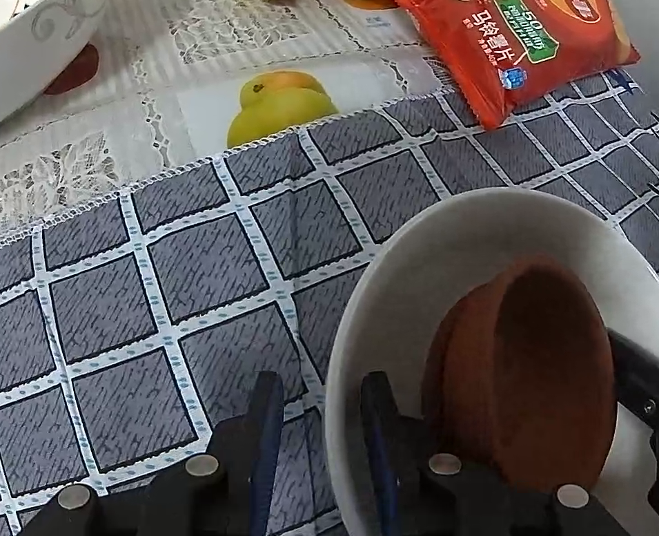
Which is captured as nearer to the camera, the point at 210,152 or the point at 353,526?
the point at 353,526

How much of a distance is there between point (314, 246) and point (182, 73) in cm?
12.5

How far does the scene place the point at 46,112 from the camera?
6.91 inches

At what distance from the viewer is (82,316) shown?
136 mm

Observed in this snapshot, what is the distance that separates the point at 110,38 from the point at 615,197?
12.29 inches

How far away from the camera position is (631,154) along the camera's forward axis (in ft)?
0.721

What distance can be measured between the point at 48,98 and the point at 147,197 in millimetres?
105

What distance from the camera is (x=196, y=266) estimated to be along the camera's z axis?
0.150m

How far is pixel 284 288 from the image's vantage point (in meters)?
0.151

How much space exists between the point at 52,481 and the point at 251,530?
0.328 feet

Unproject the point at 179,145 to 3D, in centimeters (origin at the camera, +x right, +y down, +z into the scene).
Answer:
(-6.5, -5.3, 17.1)

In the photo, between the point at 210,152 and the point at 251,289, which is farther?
the point at 210,152

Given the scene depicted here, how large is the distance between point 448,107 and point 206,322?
161 millimetres

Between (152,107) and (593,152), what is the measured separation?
0.815 feet

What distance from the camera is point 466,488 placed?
0.068m

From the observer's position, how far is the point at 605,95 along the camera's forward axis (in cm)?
25.0

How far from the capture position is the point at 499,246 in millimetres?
121

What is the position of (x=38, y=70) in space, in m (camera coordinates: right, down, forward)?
(-0.134, -0.092, 0.147)

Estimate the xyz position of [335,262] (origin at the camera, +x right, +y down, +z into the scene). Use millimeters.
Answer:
(2, -2, 158)

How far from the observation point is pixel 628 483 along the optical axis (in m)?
0.106

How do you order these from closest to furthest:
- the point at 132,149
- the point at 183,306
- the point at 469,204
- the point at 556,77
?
the point at 469,204, the point at 183,306, the point at 132,149, the point at 556,77

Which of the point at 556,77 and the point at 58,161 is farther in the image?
the point at 556,77

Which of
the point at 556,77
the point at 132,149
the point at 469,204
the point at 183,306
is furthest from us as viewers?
the point at 556,77
